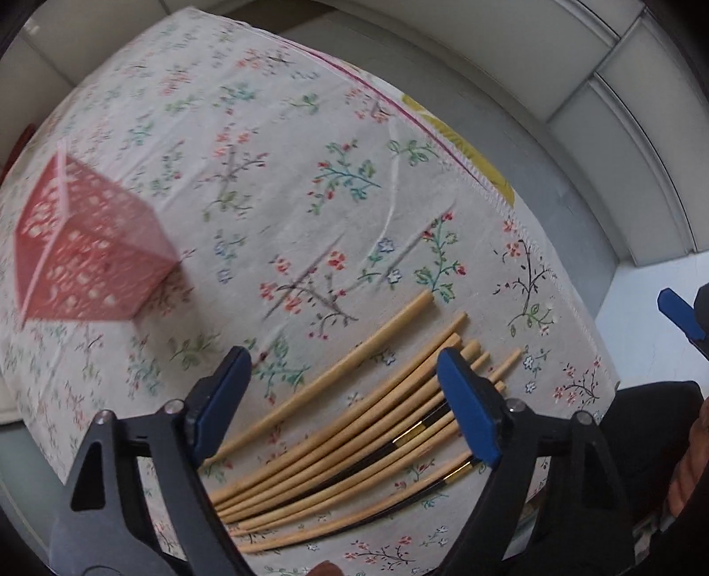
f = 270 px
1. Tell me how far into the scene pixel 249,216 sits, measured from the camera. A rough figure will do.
About 16 cm
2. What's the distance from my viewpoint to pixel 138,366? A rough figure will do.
About 16 cm
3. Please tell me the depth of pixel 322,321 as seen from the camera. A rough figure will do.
About 16 cm
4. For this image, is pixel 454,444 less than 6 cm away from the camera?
No
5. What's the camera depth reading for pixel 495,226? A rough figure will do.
About 16 cm
